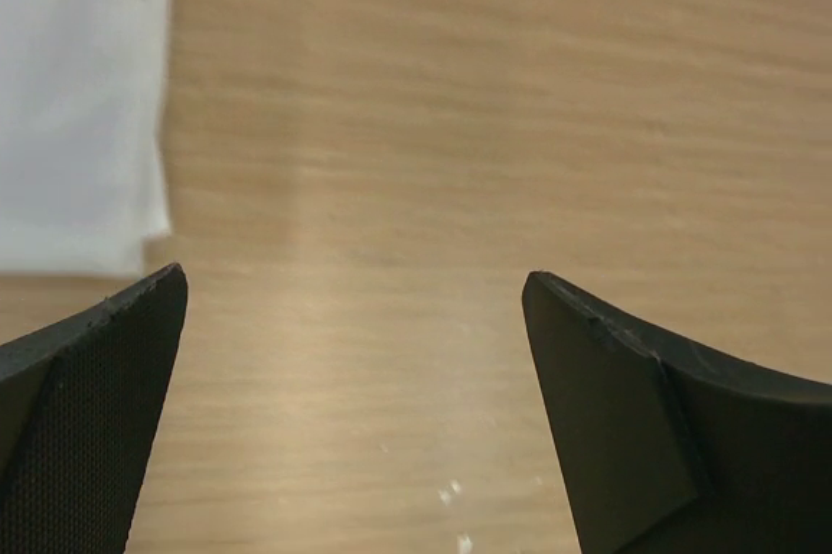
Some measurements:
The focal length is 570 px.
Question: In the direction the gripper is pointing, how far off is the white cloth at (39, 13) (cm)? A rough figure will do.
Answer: about 20 centimeters

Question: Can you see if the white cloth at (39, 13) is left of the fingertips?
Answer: yes

